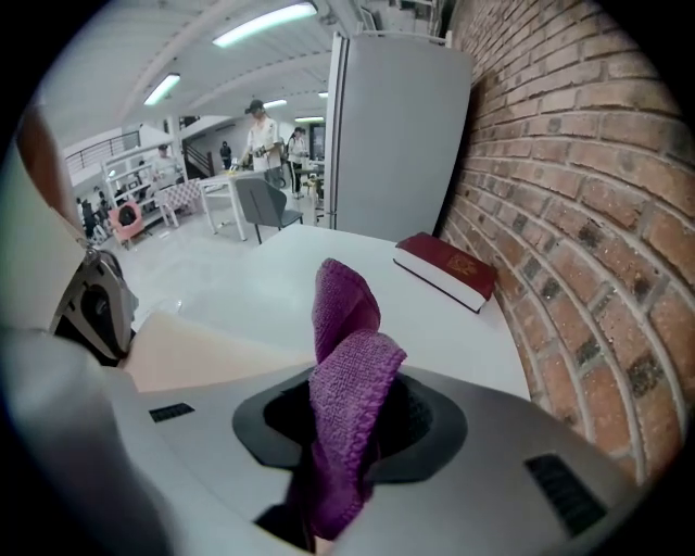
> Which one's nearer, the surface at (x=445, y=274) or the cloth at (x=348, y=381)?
The cloth at (x=348, y=381).
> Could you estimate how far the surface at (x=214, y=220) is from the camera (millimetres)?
2336 millimetres.
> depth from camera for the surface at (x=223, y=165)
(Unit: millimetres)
3468 millimetres.
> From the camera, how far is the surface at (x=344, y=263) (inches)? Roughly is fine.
15 inches.
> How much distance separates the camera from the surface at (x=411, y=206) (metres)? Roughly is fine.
0.72 metres.
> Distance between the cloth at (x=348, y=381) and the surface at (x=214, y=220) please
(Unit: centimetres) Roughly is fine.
350 centimetres.
